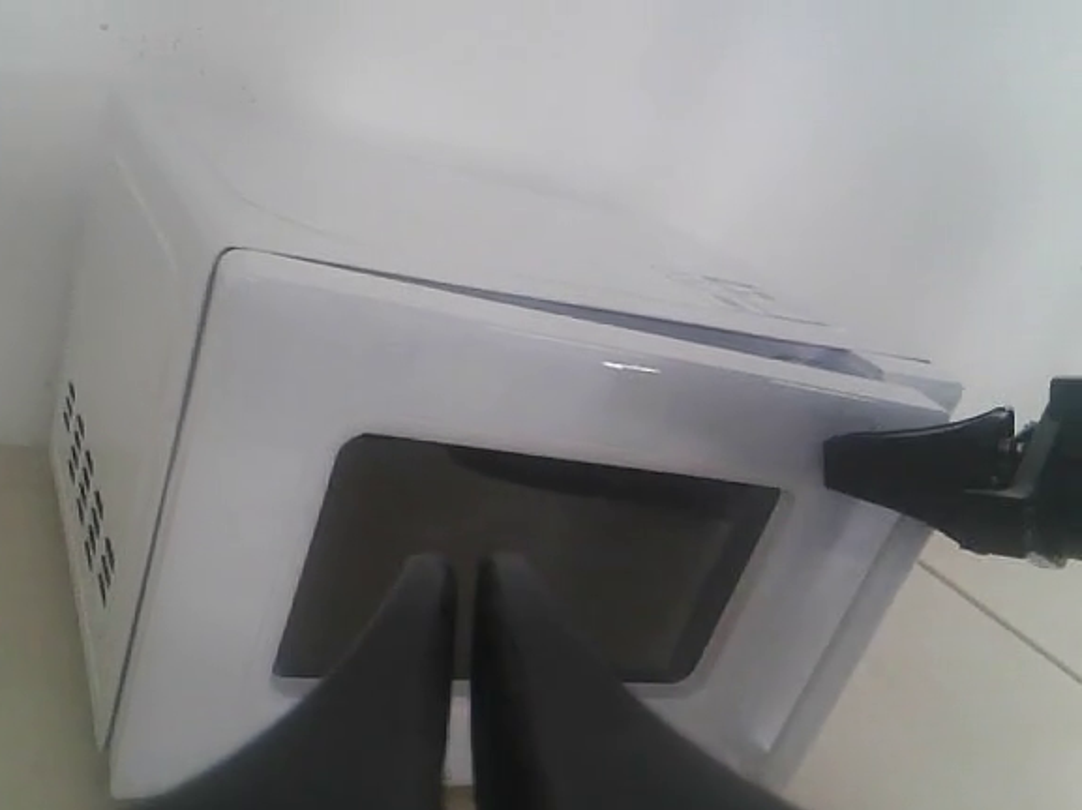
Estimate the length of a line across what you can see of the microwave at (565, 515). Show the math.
Actual span ≈ 49.0 cm
Opposite edges: (53, 425), (904, 576)
Span in the image = sqrt((904 - 53)^2 + (576 - 425)^2) = 864 px
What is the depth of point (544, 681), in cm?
8.4
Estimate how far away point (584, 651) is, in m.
0.089
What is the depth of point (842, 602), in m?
0.505
